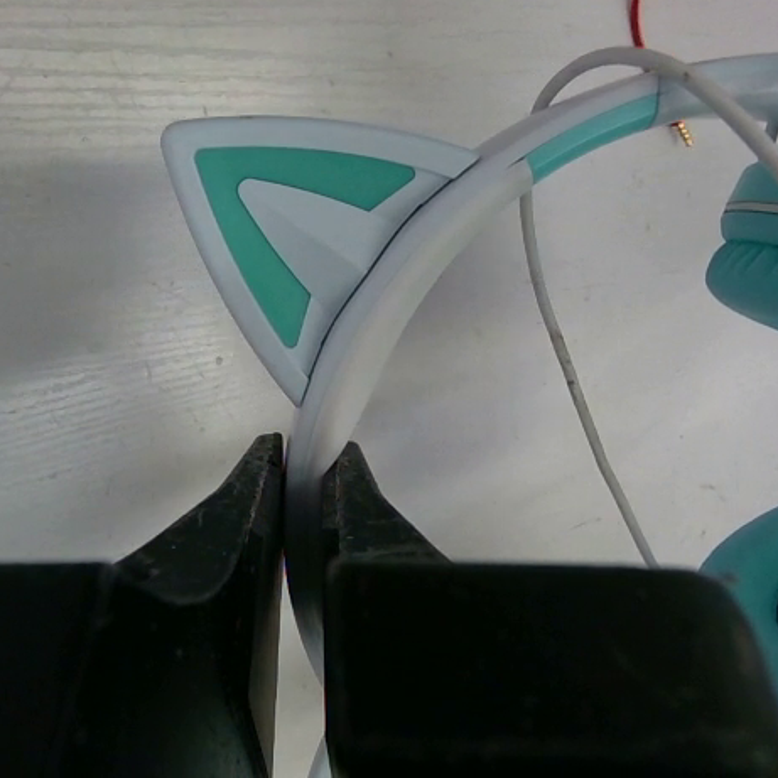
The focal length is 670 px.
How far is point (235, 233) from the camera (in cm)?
11.5
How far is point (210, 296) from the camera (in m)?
0.223
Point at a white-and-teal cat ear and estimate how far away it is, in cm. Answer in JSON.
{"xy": [292, 203], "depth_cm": 11.4}
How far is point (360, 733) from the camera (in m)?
0.029
